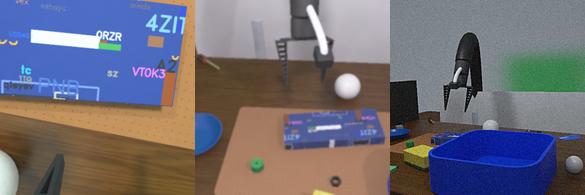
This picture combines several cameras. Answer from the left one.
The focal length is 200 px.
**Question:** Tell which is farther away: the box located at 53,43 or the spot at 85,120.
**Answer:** The spot at 85,120.

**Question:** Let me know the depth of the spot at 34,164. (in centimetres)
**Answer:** 21.9cm.

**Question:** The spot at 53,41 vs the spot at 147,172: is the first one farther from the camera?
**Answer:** No.

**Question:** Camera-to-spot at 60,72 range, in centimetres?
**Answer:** 17.3cm.

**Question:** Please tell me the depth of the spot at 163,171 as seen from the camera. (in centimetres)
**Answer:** 23.0cm.

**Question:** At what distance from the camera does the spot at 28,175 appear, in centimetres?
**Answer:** 22.1cm.

